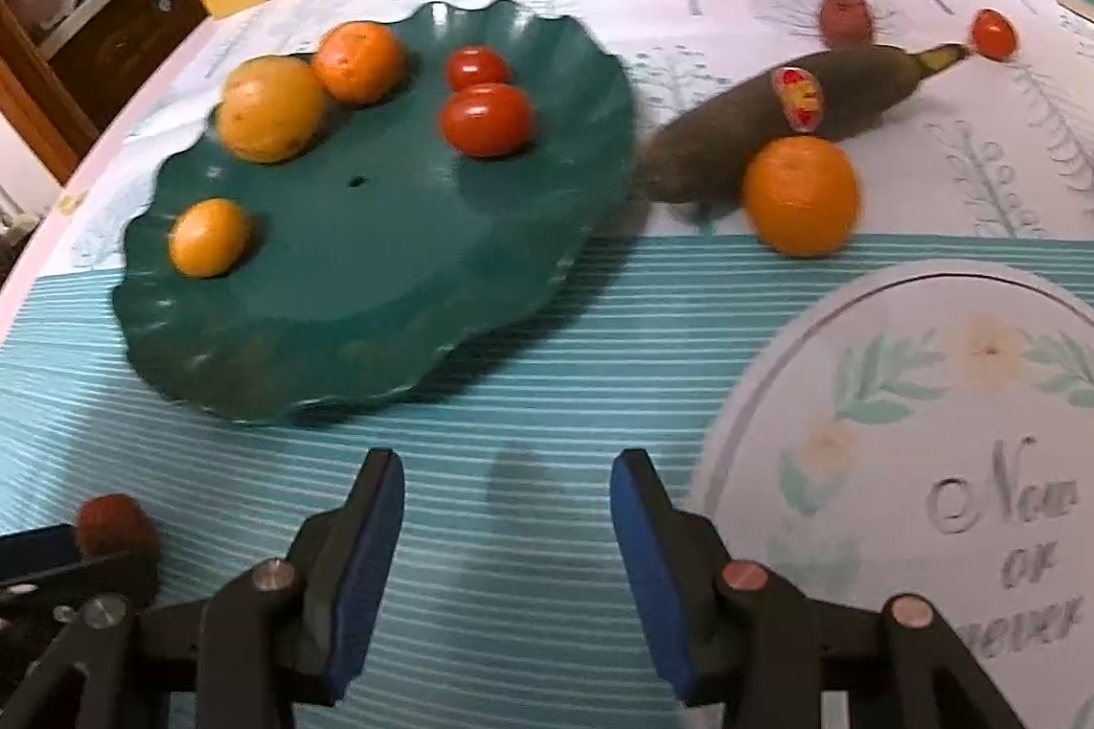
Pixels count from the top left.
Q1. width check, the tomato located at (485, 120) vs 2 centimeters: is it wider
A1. yes

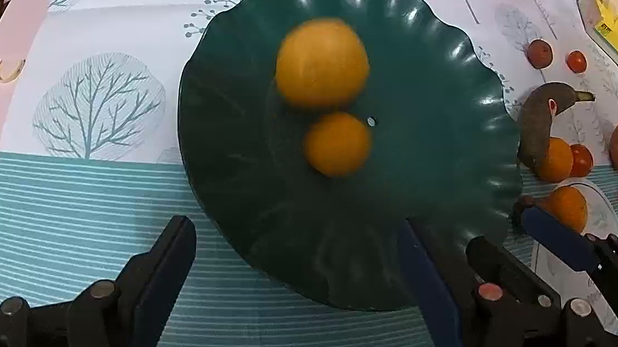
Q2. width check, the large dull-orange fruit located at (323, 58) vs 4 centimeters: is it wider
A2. yes

